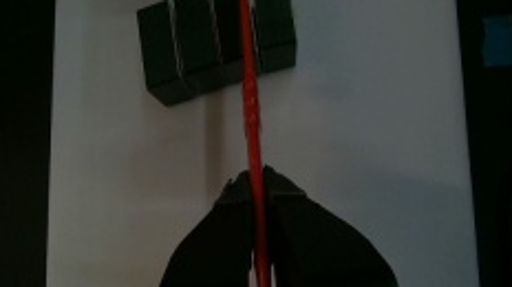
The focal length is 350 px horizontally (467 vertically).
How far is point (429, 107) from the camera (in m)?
0.214
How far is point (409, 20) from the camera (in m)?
0.221
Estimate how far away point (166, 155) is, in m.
0.235
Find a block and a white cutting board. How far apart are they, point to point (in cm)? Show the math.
Block: at (162, 78), depth ≈ 20.4 cm
White cutting board: at (369, 120), depth ≈ 21.8 cm
Offset in the image plane ≈ 12.9 cm
Depth offset = 21.8 - 20.4 = 1.4 cm
Distance = √(offset in the image plane² + depth offset²) = √(12.9² + 1.4²) = 13.0 cm
